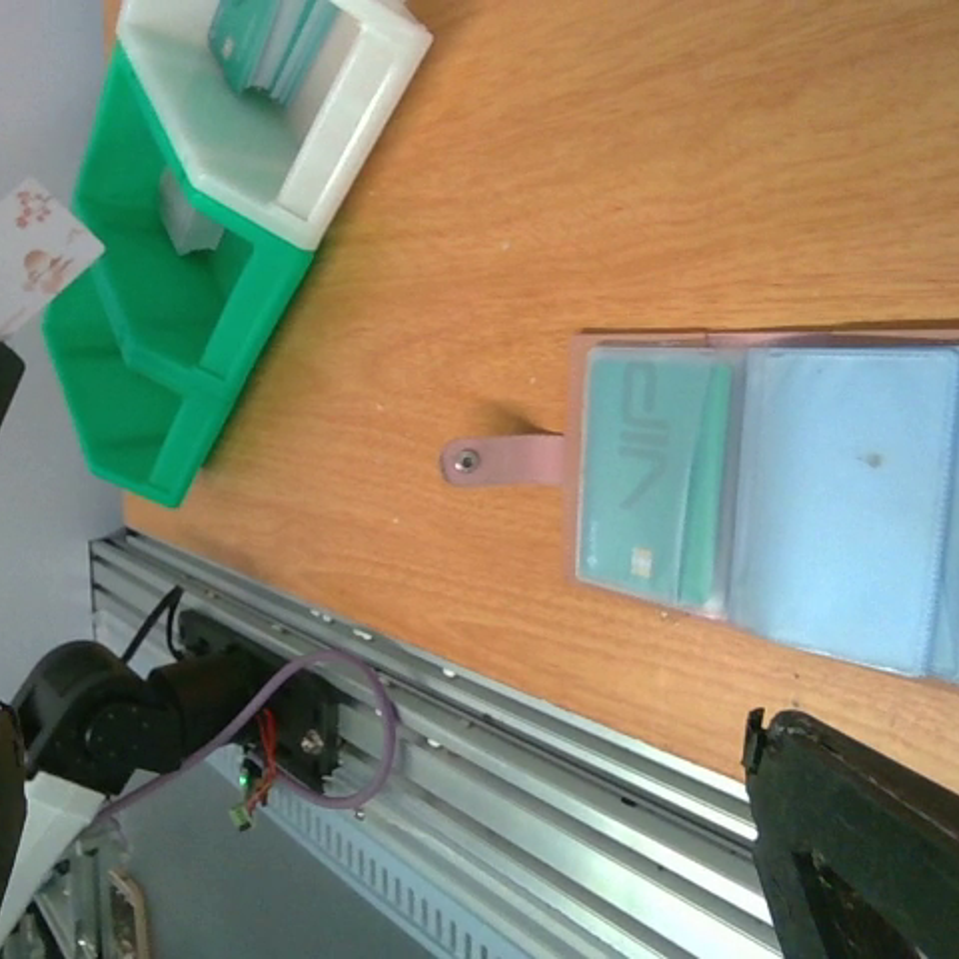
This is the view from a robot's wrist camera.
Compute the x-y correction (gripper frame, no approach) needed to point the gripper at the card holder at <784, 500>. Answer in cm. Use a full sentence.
To line the gripper up with the card holder at <784, 500> in its own frame, it should move 12.8 cm to the right and 4.4 cm down.

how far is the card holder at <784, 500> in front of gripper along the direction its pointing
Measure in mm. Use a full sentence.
The remaining forward travel before the fingers are even with the card holder at <784, 500> is 151 mm.

